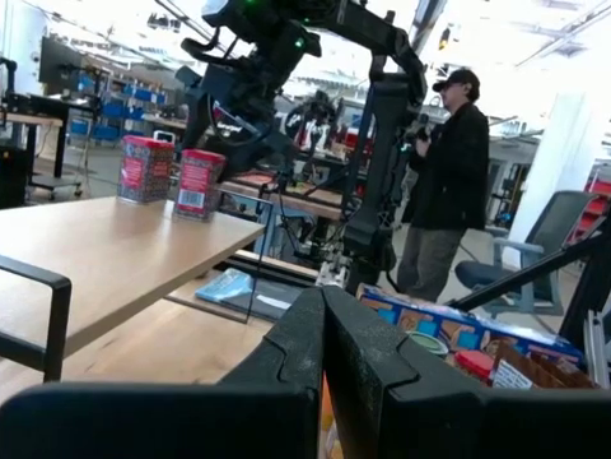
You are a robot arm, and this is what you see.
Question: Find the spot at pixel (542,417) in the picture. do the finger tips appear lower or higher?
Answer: higher

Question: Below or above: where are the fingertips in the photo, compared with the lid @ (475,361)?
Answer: above

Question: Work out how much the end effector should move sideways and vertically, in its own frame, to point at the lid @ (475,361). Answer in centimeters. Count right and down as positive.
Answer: [20.2, 22.7]

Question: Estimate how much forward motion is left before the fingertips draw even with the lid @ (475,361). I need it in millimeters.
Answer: 274

